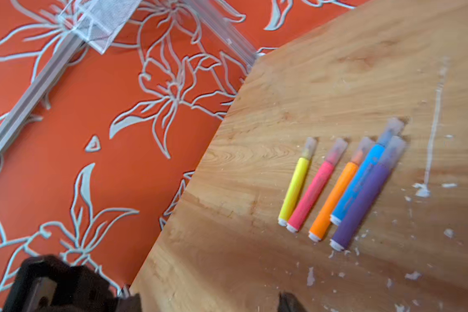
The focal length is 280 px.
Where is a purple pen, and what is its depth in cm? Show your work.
Position in the image: (380, 172)
Edges: (335, 250), (400, 138)
Apparent span = sqrt((400 - 335)^2 + (250 - 138)^2) = 129 px
Real span ≈ 13.6 cm
Depth = focal length * real span / apparent span = 280 * 13.6 / 129 = 29.5 cm
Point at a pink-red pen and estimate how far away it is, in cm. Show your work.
Position in the image: (308, 200)
Edges: (290, 231), (344, 140)
Apparent span = sqrt((344 - 290)^2 + (231 - 140)^2) = 106 px
Real span ≈ 13.5 cm
Depth = focal length * real span / apparent span = 280 * 13.5 / 106 = 35.7 cm
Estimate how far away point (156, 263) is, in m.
0.643
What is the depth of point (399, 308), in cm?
23.0
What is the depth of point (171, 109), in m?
0.794
